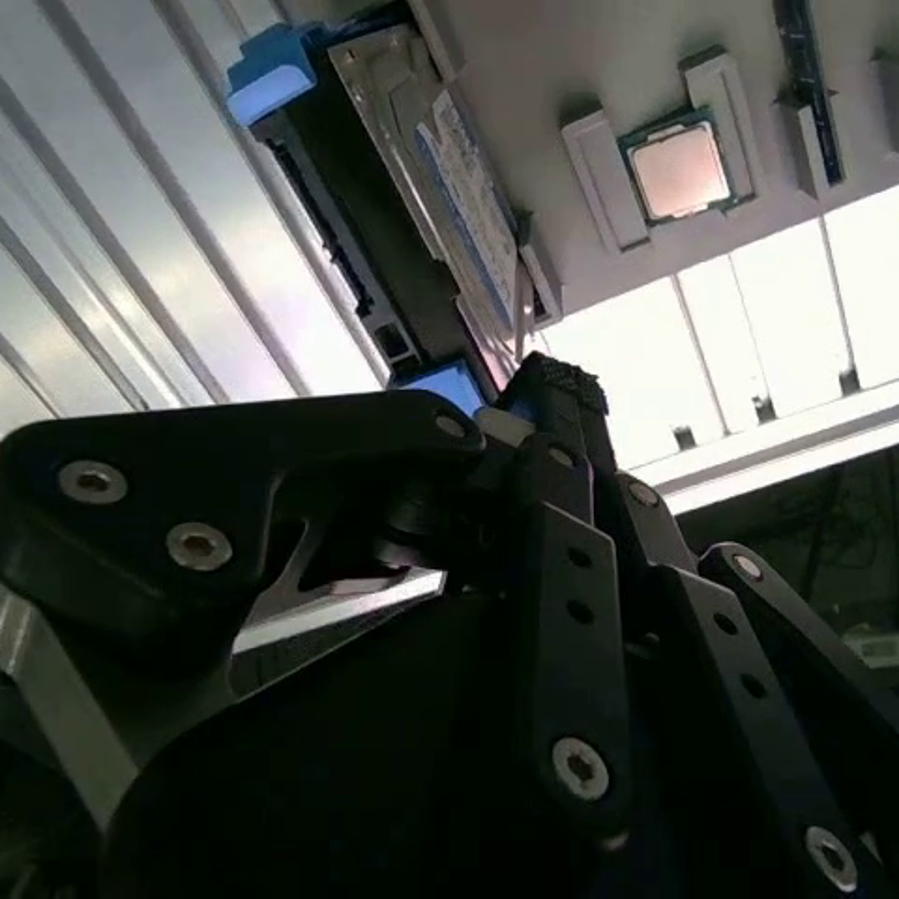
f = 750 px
### Planning a pinch grasp on the processor chip: how wide is it? Report lengths in inches.
About 1.3 inches.

### Let me know the depth of the processor chip. Report lengths in inches.
About 11.1 inches.

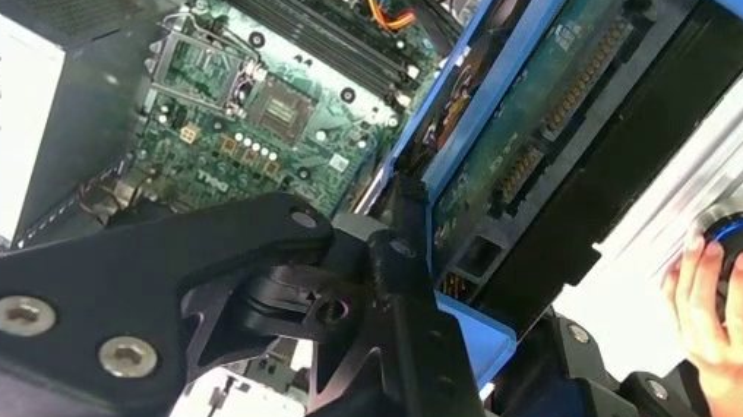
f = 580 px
### Let me know the depth of the processor chip at x=281, y=110. Report lengths in inches.
About 17.3 inches.

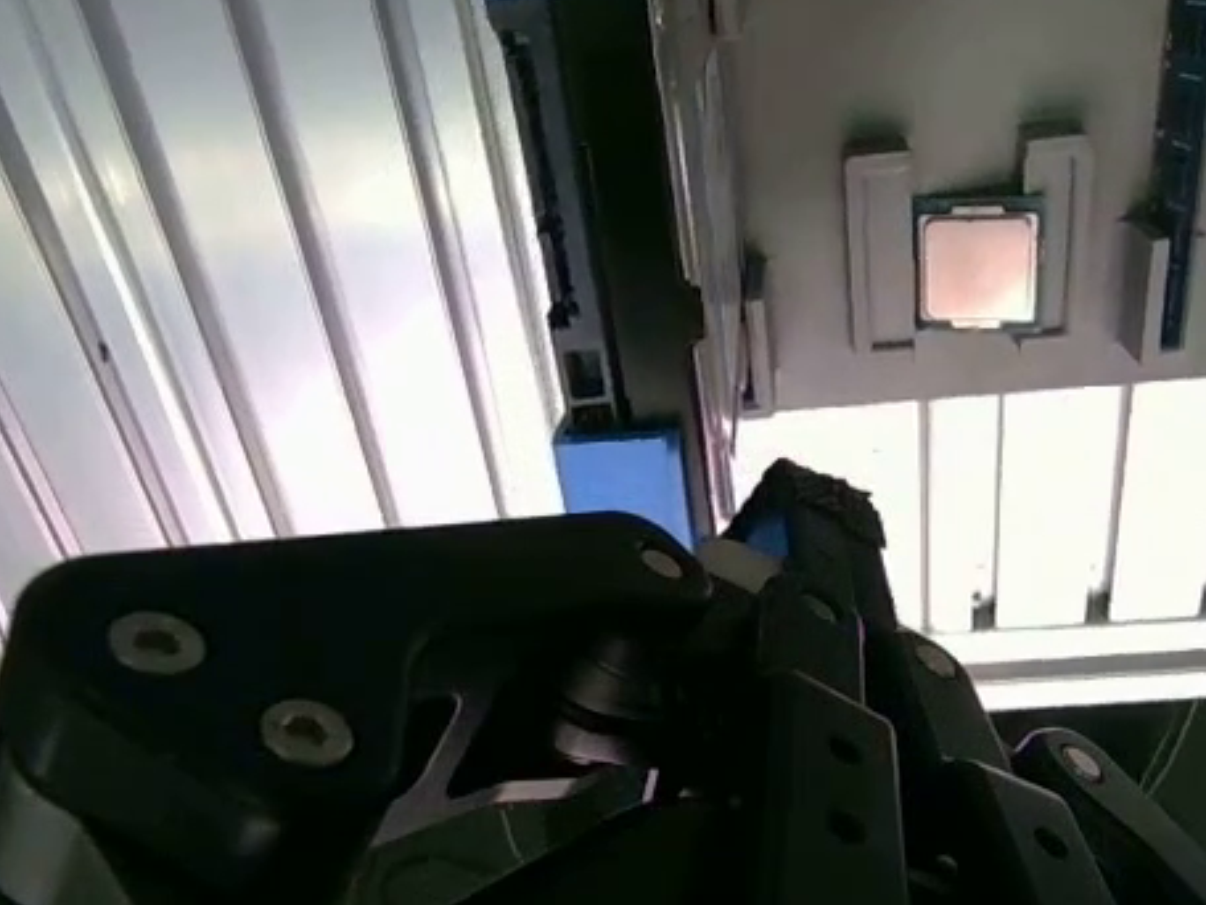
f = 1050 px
### Let me know the depth of the square processor chip. Report lengths in inches.
About 11.3 inches.

